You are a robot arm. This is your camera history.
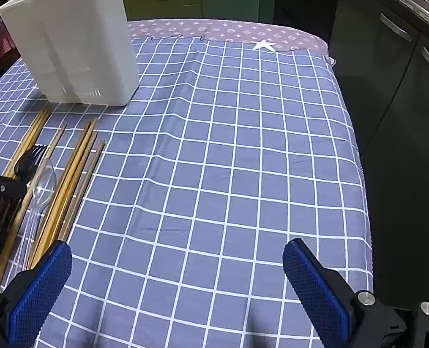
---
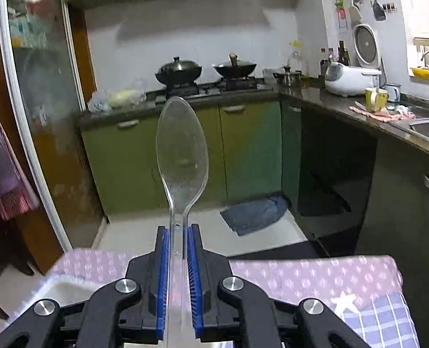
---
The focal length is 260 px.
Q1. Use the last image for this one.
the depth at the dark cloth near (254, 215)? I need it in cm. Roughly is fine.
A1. approximately 176 cm

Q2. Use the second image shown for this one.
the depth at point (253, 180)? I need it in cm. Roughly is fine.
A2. approximately 180 cm

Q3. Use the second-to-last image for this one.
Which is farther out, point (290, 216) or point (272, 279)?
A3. point (290, 216)

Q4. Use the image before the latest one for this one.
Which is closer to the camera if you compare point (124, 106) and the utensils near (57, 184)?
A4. the utensils near (57, 184)

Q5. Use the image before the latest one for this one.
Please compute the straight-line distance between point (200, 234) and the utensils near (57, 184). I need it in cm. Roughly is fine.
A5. approximately 15 cm

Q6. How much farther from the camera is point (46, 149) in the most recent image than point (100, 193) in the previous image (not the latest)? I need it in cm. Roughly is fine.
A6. 86 cm

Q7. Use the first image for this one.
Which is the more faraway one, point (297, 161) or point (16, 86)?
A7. point (16, 86)

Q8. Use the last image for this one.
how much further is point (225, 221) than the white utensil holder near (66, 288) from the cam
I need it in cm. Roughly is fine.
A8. approximately 158 cm

